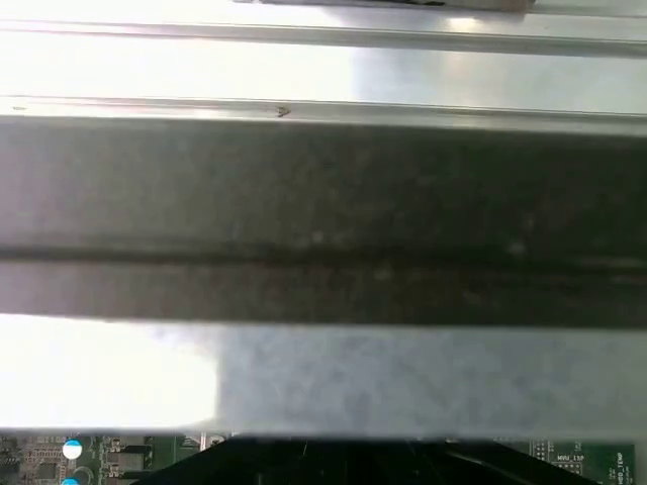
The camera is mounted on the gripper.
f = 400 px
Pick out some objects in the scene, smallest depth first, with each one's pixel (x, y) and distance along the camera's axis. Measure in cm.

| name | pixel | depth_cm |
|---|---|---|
| green circuit board | [603, 463] | 17.0 |
| silver metal panel | [55, 65] | 20.3 |

